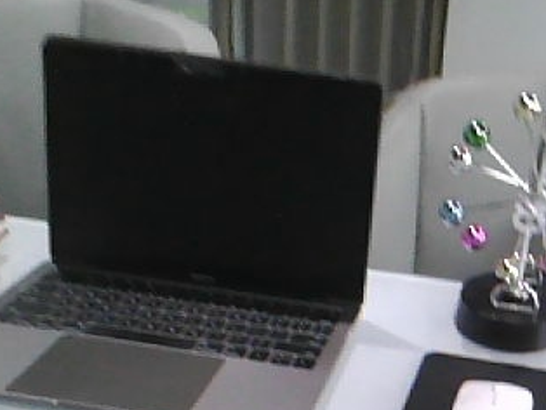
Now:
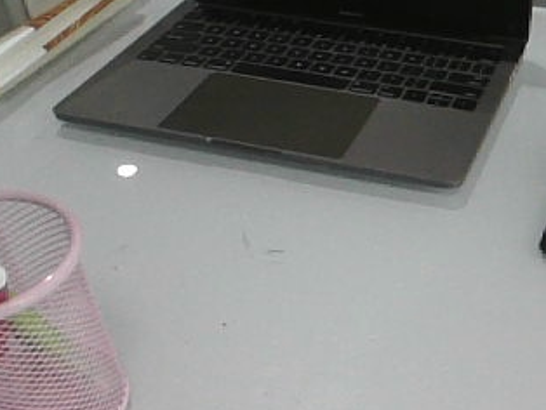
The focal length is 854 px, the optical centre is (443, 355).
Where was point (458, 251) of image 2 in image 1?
out of view
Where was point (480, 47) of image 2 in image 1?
[320, 309]
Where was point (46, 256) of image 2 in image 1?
out of view
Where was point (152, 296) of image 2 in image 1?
out of view
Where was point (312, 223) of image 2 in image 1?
out of view
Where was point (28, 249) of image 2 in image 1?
out of view
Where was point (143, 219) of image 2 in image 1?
out of view
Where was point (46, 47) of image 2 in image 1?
out of view
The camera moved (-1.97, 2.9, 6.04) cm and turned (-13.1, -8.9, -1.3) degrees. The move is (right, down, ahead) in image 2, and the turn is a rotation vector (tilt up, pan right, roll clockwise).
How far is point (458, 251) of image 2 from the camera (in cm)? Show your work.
Match in image 1: out of view, so can't triangulate
Depth ≈ 52.3 cm
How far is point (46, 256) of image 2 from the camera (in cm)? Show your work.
Match in image 1: out of view, so can't triangulate
Depth ≈ 40.6 cm
